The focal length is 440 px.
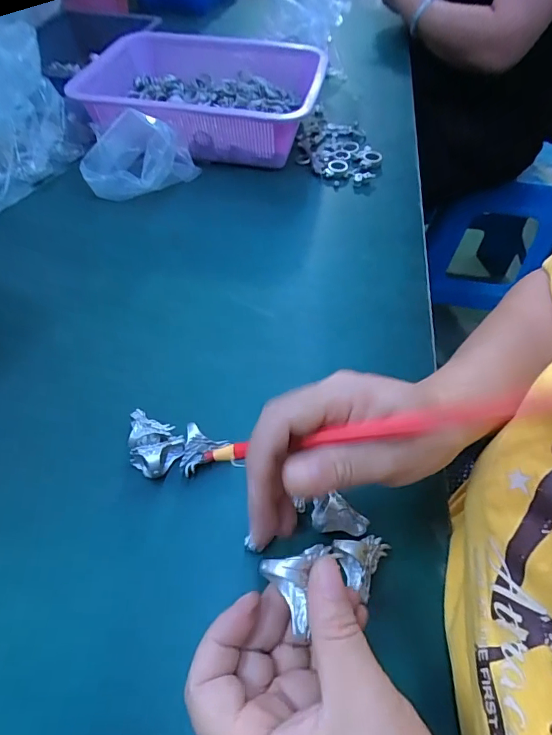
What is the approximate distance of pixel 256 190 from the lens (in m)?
0.552

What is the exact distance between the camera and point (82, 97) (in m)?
0.539

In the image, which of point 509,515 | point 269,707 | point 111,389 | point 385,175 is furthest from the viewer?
point 385,175

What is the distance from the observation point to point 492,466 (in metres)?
0.220

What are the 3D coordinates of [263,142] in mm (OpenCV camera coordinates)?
(-15, -267, 515)

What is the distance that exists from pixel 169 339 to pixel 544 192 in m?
0.936

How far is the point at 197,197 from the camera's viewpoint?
1.751 feet

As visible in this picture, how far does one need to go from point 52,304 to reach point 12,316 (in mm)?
37

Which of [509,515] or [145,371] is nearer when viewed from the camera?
[509,515]

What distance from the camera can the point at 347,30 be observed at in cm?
58.1

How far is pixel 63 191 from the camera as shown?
1.825 ft

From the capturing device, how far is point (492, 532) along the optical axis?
0.207 metres

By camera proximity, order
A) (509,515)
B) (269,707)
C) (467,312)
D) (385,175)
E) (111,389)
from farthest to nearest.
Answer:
(467,312) → (385,175) → (111,389) → (509,515) → (269,707)

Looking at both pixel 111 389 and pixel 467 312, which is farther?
pixel 467 312

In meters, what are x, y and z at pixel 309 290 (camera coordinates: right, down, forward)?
(0.034, -0.078, 0.442)

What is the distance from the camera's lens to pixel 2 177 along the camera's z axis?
53.4 centimetres

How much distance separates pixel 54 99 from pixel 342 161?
1.245 ft

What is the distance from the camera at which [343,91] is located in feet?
2.057

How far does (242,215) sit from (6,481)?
368mm

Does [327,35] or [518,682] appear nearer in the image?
[518,682]

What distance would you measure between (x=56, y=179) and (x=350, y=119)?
39.7 cm

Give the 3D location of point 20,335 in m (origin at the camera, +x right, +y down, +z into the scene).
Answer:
(-0.233, -0.029, 0.397)

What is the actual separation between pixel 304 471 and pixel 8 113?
604mm
